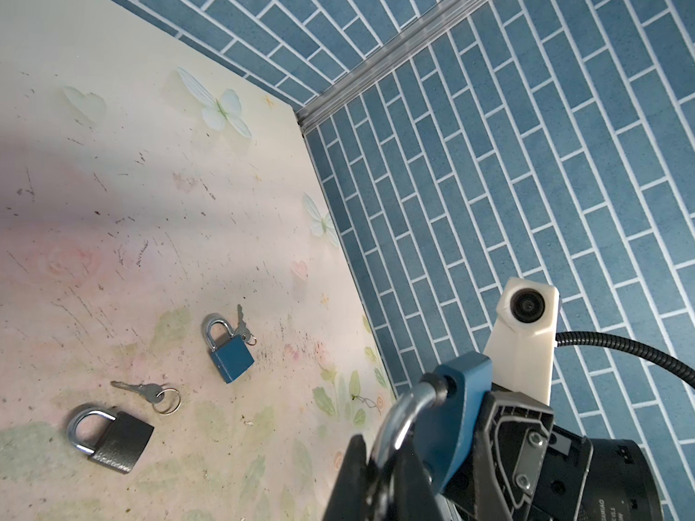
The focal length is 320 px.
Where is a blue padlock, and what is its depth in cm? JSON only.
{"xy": [232, 357], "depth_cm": 33.7}
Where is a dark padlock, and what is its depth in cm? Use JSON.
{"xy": [122, 443], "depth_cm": 23.5}
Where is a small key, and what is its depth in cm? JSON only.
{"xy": [150, 390], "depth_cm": 27.2}
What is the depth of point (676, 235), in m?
0.492
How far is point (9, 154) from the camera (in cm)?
24.6
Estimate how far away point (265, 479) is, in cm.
33.5
